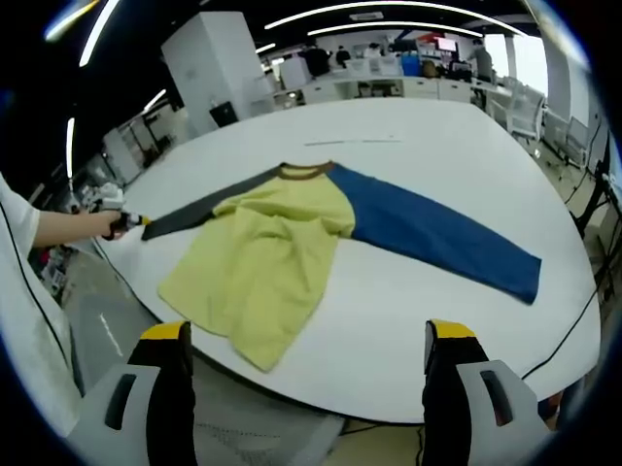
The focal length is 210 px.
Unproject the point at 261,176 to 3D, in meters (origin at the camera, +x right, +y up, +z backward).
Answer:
(-0.114, 0.143, -0.493)

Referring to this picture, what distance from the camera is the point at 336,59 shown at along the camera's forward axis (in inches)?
170.28

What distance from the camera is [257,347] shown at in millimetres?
204

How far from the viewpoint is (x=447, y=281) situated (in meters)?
0.20

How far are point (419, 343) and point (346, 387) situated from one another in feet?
0.28

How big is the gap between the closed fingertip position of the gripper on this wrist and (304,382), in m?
0.11

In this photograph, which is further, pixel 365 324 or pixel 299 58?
pixel 299 58

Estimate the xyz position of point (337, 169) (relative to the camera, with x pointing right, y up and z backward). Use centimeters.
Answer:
(6.2, 13.3, -41.2)

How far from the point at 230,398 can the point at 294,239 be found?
0.24 m

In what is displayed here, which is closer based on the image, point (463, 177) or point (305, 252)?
point (305, 252)

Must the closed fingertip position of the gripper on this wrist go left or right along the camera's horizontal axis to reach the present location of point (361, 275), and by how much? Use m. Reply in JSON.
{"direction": "right", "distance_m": 0.054}

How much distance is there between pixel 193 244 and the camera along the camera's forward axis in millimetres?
379

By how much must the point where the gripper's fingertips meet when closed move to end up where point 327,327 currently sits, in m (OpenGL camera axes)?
(0.010, -0.049, -0.082)

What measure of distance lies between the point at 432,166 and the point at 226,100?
2925 millimetres

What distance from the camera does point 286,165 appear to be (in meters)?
0.48

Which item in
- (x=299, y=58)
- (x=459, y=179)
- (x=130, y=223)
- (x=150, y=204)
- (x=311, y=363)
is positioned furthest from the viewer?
(x=299, y=58)

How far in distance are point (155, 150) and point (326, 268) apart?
6348 mm

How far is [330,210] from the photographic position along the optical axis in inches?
12.76

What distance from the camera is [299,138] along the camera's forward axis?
0.63 metres

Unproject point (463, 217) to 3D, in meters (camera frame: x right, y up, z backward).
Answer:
(0.238, 0.024, -0.250)

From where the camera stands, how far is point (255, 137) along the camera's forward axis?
2.591ft

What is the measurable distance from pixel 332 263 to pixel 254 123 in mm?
1040

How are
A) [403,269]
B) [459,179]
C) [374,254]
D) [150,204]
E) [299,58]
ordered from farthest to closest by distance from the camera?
[299,58] > [150,204] > [459,179] > [374,254] > [403,269]

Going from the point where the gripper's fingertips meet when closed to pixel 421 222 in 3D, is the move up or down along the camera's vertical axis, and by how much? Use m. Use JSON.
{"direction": "up", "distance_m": 0.071}

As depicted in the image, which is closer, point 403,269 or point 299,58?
point 403,269

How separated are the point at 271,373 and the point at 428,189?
0.36m

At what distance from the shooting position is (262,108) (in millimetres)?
2686
